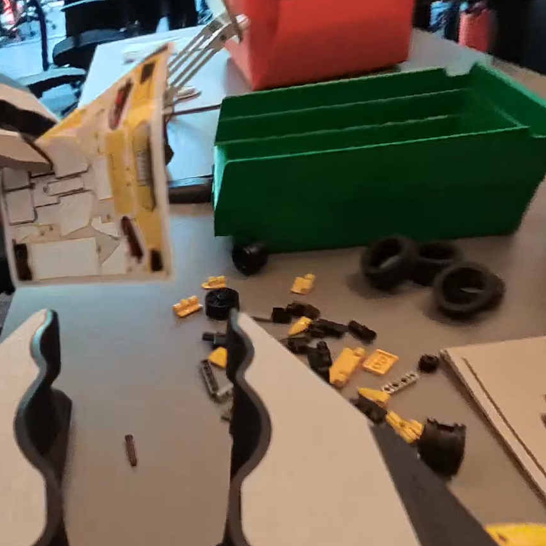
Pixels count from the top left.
Can you tell me which is farther away, point x=98, y=534 or point x=357, y=154? point x=357, y=154
Who's farther from the camera here, point x=514, y=531 or point x=187, y=336? point x=187, y=336
Point x=496, y=514 closer than point x=472, y=141? Answer yes or no. Yes
Depth-wise, which is further back, point x=68, y=43 or the green bin near x=378, y=155? point x=68, y=43
What is the direct line distance between point x=472, y=141 and the green bin near x=378, y=155 (m)? Number only. 0.073
What is the direct line distance between point x=496, y=514 and point x=98, y=534 (m)? Number only. 0.225
